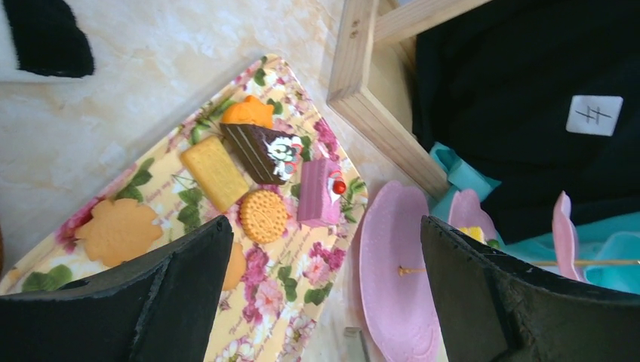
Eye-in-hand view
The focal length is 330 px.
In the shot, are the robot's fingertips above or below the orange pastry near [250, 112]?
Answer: Below.
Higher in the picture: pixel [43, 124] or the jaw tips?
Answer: Pixel [43, 124].
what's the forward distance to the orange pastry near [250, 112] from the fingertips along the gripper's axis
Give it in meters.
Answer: 0.150 meters.
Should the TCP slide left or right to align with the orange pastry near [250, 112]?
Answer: Left.
